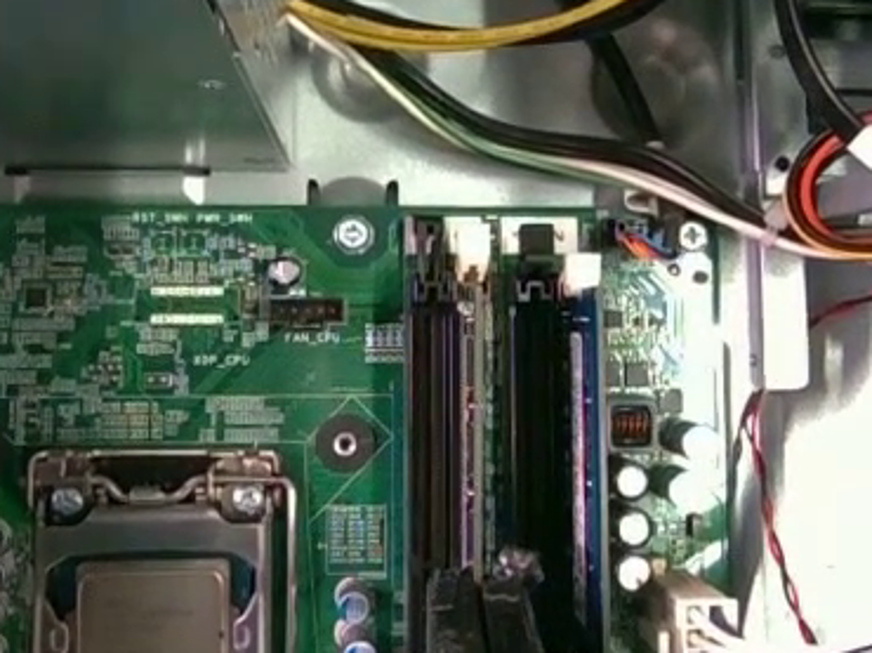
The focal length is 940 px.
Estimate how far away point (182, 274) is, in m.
0.195
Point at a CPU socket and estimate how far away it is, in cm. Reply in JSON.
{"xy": [163, 548], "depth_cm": 18.5}
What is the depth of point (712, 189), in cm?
19.4
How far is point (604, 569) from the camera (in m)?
0.180
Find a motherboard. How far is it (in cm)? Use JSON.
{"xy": [27, 477], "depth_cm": 18.7}
